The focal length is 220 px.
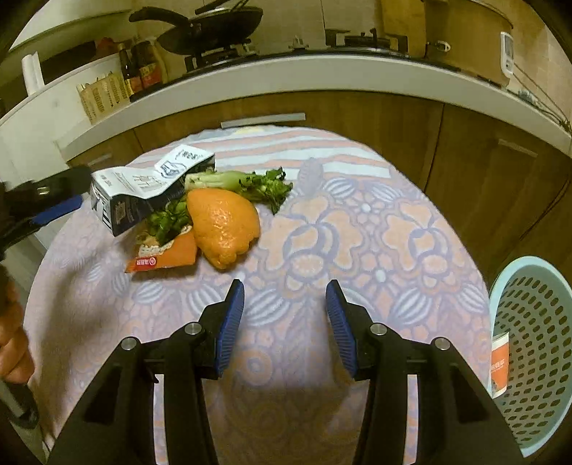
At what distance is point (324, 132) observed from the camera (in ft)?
0.914

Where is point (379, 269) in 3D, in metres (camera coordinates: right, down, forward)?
(0.065, 0.026, 0.145)

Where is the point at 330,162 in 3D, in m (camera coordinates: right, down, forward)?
(0.048, -0.075, 0.227)

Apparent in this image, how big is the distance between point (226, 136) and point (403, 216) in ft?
0.903

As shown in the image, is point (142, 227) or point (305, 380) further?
point (142, 227)

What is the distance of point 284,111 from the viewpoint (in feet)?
1.039

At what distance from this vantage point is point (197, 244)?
159 millimetres

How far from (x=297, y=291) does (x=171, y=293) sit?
0.323 ft

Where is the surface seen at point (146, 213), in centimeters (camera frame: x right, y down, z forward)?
(-12.1, -1.6, 16.5)

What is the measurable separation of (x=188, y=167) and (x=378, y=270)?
191 millimetres

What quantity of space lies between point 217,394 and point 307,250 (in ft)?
0.387

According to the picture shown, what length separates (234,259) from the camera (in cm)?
15.4

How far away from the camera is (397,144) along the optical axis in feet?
1.048

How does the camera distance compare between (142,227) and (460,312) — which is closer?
(460,312)

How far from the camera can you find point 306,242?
16.7cm

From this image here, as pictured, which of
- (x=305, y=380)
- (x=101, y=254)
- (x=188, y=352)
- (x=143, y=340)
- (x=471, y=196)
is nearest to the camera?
(x=188, y=352)

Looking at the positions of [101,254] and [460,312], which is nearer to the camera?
[460,312]

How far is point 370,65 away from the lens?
0.225 metres

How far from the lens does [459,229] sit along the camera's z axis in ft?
1.382

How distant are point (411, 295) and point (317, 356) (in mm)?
74

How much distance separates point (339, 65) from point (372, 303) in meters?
0.295

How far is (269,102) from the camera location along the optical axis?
30.7 centimetres

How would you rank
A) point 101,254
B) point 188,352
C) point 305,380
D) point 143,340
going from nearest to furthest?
point 188,352, point 305,380, point 143,340, point 101,254
